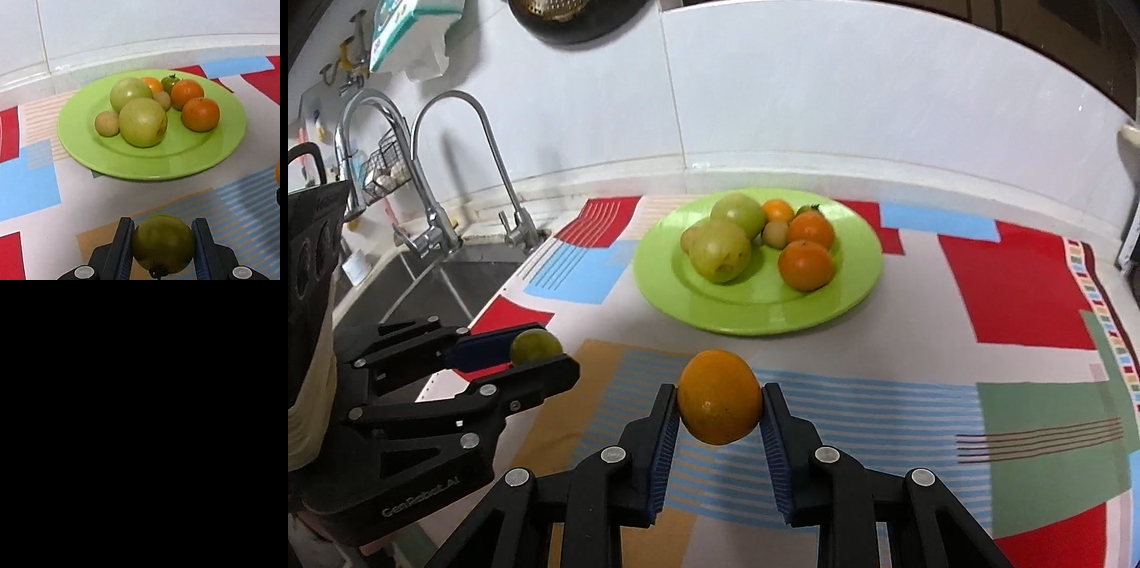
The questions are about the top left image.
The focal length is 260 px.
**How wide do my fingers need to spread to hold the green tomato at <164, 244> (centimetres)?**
2.7

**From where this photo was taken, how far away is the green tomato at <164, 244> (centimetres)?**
10.1

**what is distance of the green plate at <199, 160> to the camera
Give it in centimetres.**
23.7

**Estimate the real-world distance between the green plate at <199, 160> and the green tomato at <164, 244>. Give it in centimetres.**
14.5

